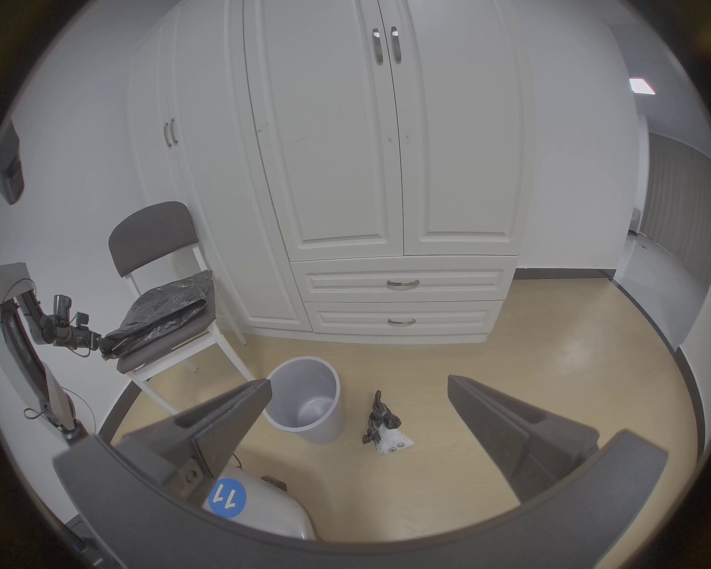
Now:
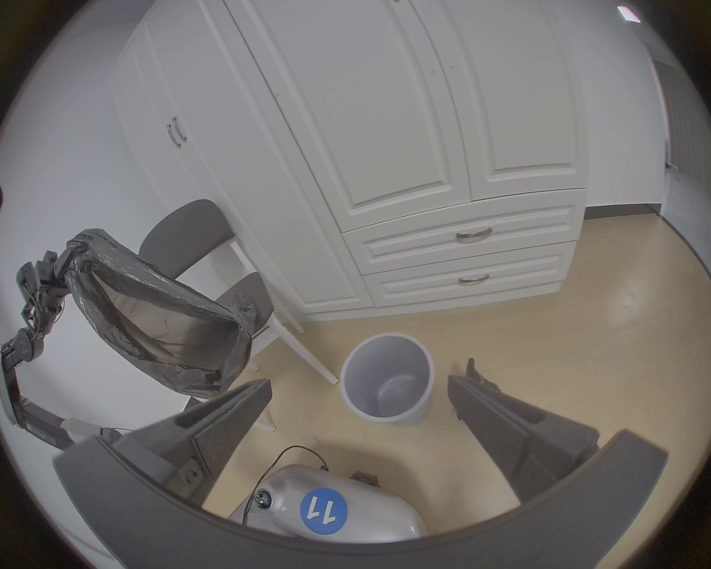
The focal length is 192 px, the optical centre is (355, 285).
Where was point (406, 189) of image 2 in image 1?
[348, 236]
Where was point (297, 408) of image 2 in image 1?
hidden
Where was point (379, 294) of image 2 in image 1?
[317, 321]
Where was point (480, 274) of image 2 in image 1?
[407, 318]
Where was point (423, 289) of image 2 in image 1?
[355, 323]
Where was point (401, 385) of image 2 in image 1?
[321, 406]
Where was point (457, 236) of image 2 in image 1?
[387, 282]
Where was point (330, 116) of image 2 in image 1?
[296, 161]
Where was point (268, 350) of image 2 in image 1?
[204, 353]
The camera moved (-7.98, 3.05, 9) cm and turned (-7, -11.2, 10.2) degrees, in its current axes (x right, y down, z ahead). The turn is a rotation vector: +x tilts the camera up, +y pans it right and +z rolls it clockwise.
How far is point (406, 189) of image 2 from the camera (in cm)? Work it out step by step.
Same point in image 1: (348, 236)
Lens distortion: too large to triangulate
Depth ≈ 47.2 cm
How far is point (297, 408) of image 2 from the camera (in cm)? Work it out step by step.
Same point in image 1: hidden, so can't triangulate
Depth ≈ 67.5 cm
